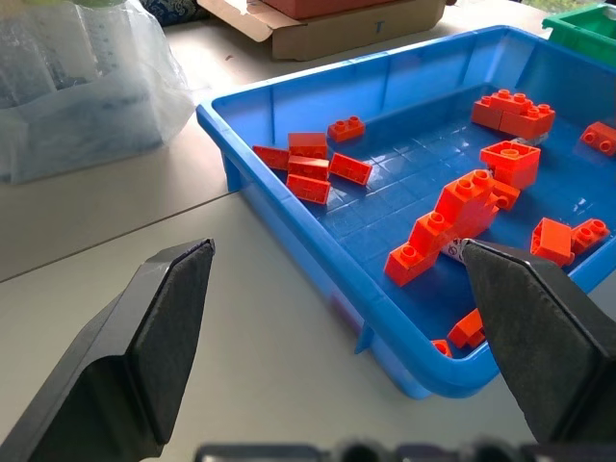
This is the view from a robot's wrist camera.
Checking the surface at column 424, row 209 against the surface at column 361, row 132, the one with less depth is the surface at column 424, row 209.
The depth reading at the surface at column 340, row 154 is 28.8 cm.
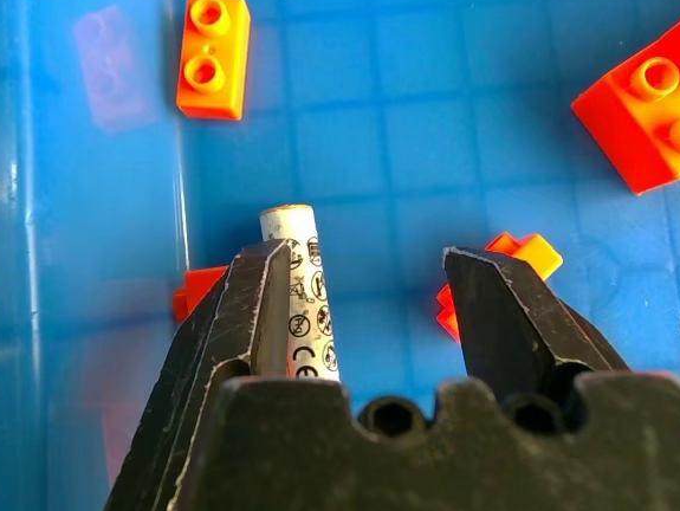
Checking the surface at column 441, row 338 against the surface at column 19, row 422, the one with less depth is the surface at column 19, row 422.
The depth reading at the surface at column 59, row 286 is 7.6 cm.
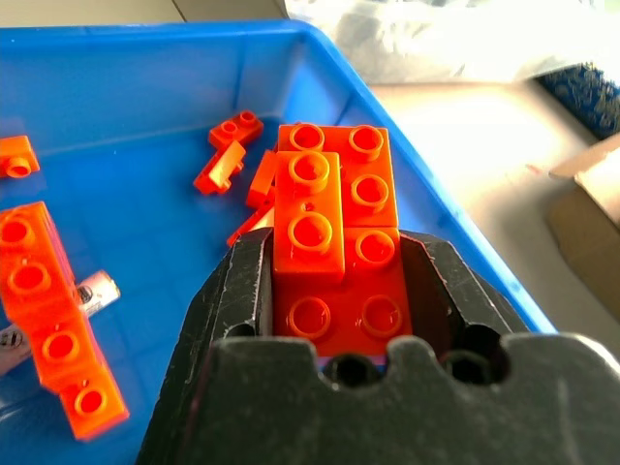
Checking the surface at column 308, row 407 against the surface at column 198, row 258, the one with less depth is the surface at column 308, row 407.
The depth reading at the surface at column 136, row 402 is 14.5 cm.
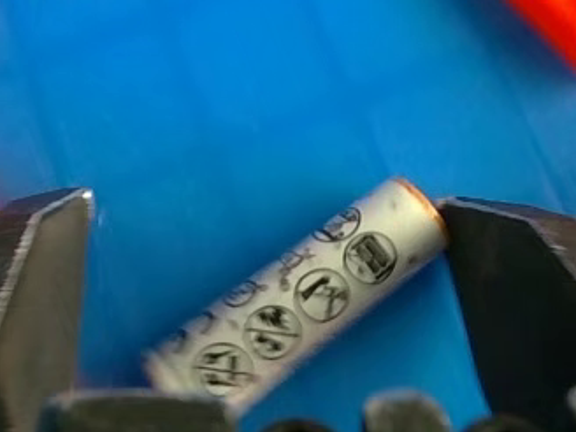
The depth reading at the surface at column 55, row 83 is 11.6 cm.
